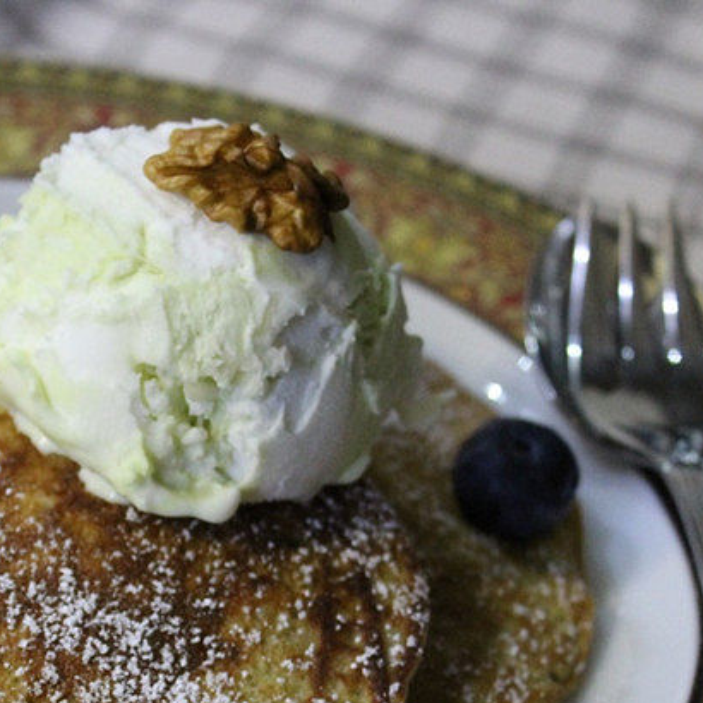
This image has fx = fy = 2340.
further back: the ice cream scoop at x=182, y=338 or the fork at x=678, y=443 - the fork
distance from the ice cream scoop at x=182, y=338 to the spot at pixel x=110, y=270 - 1.3 centimetres
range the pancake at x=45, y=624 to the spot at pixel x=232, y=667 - 2.5 centimetres
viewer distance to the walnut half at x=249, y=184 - 30.1 centimetres
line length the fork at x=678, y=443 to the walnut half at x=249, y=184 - 9.7 centimetres
